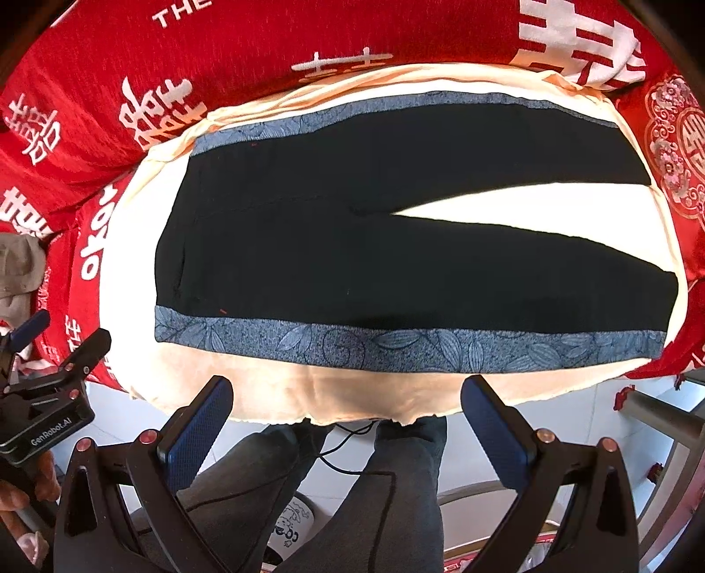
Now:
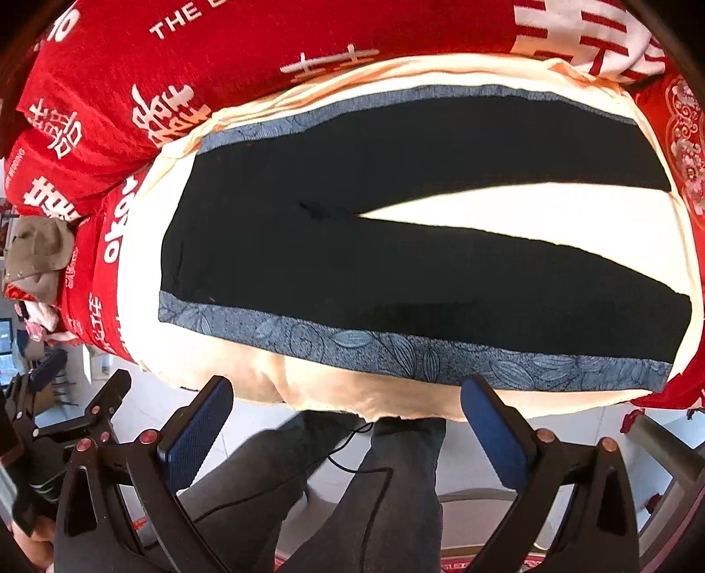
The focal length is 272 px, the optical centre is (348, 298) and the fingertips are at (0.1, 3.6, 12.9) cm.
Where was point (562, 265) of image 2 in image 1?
[573, 254]
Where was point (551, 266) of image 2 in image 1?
[564, 255]
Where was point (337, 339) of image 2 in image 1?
[381, 341]
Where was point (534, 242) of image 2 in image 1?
[551, 235]
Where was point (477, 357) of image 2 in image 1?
[516, 343]
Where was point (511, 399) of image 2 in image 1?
[541, 380]
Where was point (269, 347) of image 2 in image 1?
[298, 359]
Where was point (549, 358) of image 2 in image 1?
[573, 336]
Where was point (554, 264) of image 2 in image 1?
[567, 253]
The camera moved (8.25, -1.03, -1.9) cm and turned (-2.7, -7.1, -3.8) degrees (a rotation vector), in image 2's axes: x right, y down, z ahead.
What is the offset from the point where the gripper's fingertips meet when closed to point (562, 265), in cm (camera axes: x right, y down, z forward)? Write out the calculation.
Match in image 1: (573, 254)
Lens distortion: too large to triangulate
Estimated depth ≈ 23.2 cm
Right of the camera ≈ 23.9 cm
Down from the camera ≈ -3.7 cm
Offset = (right, down, depth) - fingertips = (23.9, -3.7, 23.2) - (0.1, 3.6, 12.9) = (23.8, -7.3, 10.3) cm
Would the fingertips close on that exact spot? no
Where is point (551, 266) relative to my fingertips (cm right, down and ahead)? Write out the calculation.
Match in image 1: (564, 255)
Lens distortion: too large to triangulate
Estimated depth ≈ 23.7 cm
Right of the camera ≈ 22.4 cm
Down from the camera ≈ -3.6 cm
Offset = (right, down, depth) - fingertips = (22.4, -3.6, 23.7) - (0.1, 3.6, 12.9) = (22.3, -7.2, 10.8) cm
Would the fingertips close on that exact spot? no
